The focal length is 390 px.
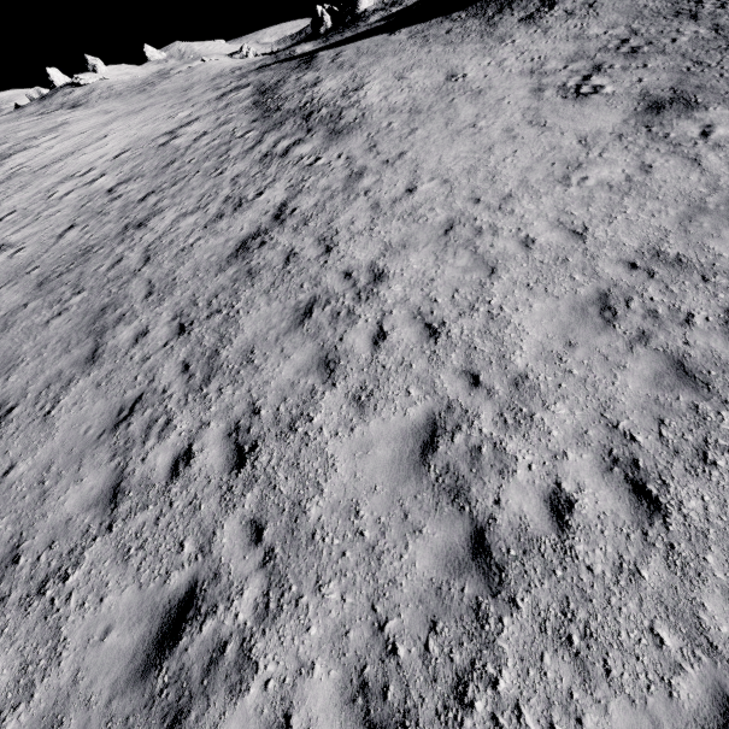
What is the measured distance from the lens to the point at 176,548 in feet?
18.3

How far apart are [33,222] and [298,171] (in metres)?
11.0

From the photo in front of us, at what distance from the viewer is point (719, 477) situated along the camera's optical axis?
4.81 meters

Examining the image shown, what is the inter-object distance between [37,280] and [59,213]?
16.8 ft

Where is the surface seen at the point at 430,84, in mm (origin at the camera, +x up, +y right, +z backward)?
(12263, 2896, -16674)

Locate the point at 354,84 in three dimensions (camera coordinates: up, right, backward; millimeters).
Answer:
(13931, -487, -18934)

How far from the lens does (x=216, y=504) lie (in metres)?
5.93

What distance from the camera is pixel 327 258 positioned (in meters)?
9.74

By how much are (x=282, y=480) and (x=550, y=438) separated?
403 centimetres

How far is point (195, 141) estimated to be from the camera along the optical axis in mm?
17982

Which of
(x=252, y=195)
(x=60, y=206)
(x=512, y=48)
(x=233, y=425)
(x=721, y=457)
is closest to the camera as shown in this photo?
(x=721, y=457)

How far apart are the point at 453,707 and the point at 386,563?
1500 mm

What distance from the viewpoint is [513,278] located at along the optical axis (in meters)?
7.89

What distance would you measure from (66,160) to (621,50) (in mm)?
26436

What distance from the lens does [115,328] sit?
9.56 meters

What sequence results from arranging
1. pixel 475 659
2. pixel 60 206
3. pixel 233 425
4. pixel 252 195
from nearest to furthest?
pixel 475 659
pixel 233 425
pixel 252 195
pixel 60 206

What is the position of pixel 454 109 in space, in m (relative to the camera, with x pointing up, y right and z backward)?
(9.65, 3.40, -14.38)

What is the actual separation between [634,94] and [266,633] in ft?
56.7

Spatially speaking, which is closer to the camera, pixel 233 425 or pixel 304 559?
pixel 304 559

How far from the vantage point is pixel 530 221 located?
903cm

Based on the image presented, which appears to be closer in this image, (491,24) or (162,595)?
(162,595)

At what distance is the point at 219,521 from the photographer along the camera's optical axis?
575cm

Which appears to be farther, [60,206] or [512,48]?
[512,48]
